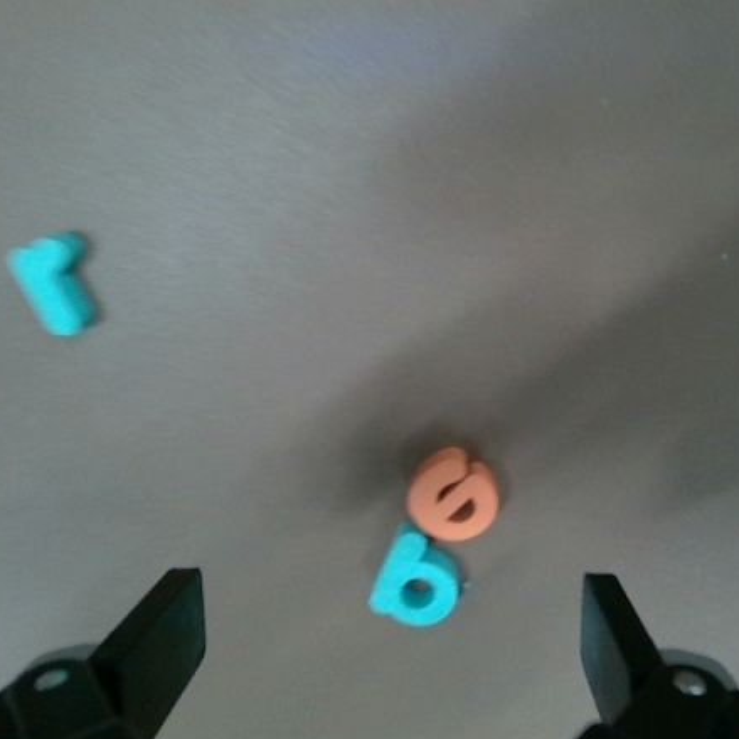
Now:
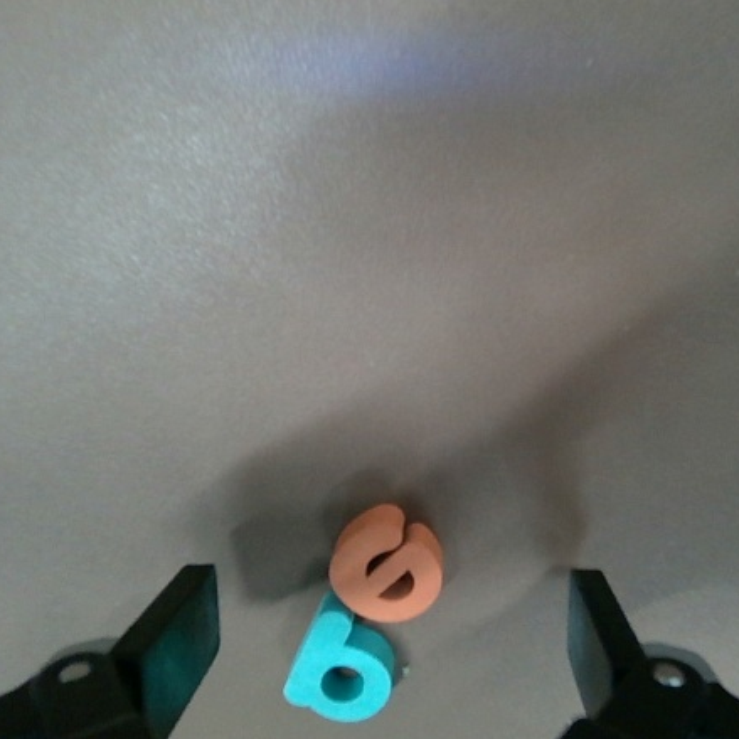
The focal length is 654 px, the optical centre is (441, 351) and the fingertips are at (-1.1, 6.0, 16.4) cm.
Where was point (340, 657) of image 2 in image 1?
[416, 571]
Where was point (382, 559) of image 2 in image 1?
[449, 489]
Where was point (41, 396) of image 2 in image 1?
[180, 367]
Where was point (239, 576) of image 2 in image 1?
[333, 504]
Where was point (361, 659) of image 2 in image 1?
[432, 572]
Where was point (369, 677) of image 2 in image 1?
[439, 588]
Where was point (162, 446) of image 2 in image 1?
[273, 404]
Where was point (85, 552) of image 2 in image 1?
[209, 492]
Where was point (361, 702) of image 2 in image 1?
[432, 609]
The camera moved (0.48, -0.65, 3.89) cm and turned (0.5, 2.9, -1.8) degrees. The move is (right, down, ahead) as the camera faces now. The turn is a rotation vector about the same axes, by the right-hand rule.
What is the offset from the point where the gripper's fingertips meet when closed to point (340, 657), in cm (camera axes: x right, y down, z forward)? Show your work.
In image 1: (416, 571)
Lens distortion: small
Corrected for the turn = (416, 571) rotated by (-0.5, -2.9, 1.8) degrees = (376, 577)
Disparity in y = 577 - 657 = -80 px
Pixels from centre = 577 - 351 = 226 px
Depth = (focal length * move down - pixels from centre * move ahead) / disparity = (654 * (-0.65) - 226 * 3.89) / (-80) = (-425.1 - 879.14) / (-80) = -1304.24 / (-80) = 16.3 cm
Right of the camera = (x - centre x) * depth / focal length = (340 - 441) * 16.3 / 654 = -2.5 cm
Down from the camera = (y - centre y) * depth / focal length = (657 - 351) * 16.3 / 654 = 7.6 cm
Offset = (right, down, depth) - fingertips = (-2.5, 7.6, 16.3) - (-1.1, 6.0, 16.4) = (-1.4, 1.6, -0.1) cm
Between the fingers? maybe
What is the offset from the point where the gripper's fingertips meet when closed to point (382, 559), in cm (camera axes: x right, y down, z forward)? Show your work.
In image 1: (449, 489)
Lens distortion: small
Corrected for the turn = (449, 489) rotated by (-0.5, -2.9, 1.8) degrees = (411, 495)
Disparity in y = 495 - 559 = -64 px
Pixels from centre = 495 - 351 = 144 px
Depth = (focal length * move down - pixels from centre * move ahead) / disparity = (654 * (-0.65) - 144 * 3.89) / (-64) = (-425.1 - 560.16) / (-64) = -985.26 / (-64) = 15.4 cm
Right of the camera = (x - centre x) * depth / focal length = (382 - 441) * 15.4 / 654 = -1.4 cm
Down from the camera = (y - centre y) * depth / focal length = (559 - 351) * 15.4 / 654 = 4.9 cm
Offset = (right, down, depth) - fingertips = (-1.4, 4.9, 15.4) - (-1.1, 6.0, 16.4) = (-0.3, -1.1, -1.0) cm
Between the fingers? maybe
